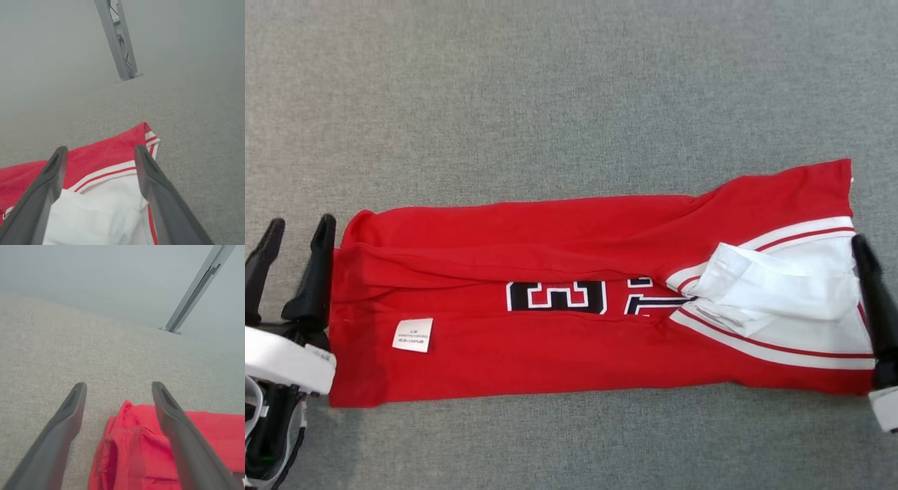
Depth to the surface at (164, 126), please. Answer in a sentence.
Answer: It's 23.0 cm away.
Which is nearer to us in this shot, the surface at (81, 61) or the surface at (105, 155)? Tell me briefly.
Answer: Should be the surface at (105, 155).
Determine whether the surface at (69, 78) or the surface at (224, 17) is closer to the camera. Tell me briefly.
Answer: Closer: the surface at (224, 17)
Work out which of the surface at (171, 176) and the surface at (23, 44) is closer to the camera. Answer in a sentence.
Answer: The surface at (171, 176) is nearer the lens.
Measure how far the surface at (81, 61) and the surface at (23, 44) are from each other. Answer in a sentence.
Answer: It's about 22.2 cm.
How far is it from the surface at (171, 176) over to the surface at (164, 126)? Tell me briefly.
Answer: Around 7.4 cm.
